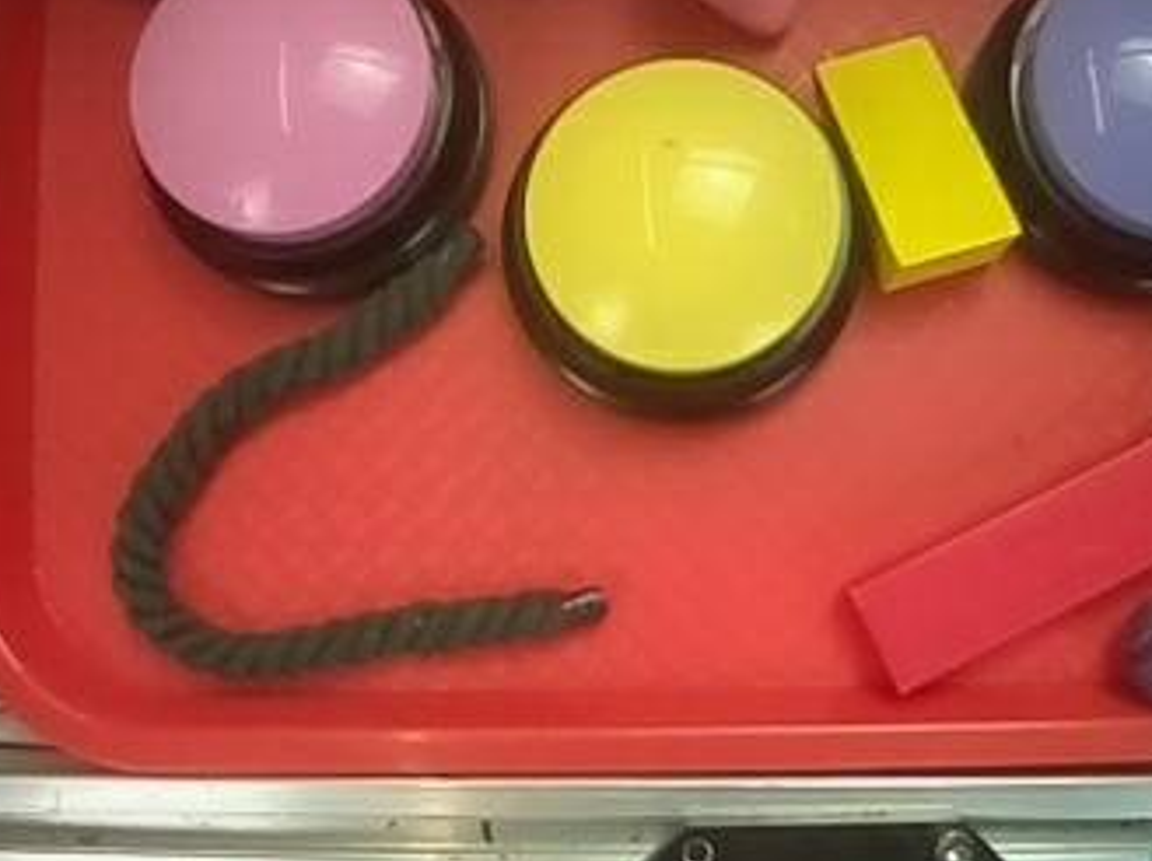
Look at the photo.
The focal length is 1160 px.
> check: width of the yellow block < 2 centimeters? Yes or no?
No
> how long is the thing, the yellow block
Use centimetres.
5.9 centimeters
> how far away is the yellow block from the camera in this shot
Use centimetres.
27.6 centimeters
